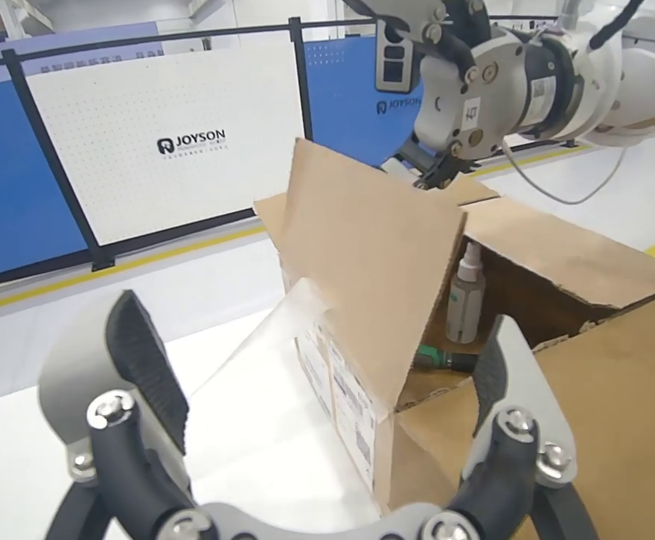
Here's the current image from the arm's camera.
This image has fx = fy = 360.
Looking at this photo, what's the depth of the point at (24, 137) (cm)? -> ~178.9 cm
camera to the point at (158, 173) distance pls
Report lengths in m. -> ~2.190 m
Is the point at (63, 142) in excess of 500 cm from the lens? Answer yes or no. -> no
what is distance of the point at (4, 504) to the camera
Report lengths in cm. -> ~31.7 cm
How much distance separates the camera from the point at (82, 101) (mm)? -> ~1868 mm
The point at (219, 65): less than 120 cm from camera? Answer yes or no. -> no
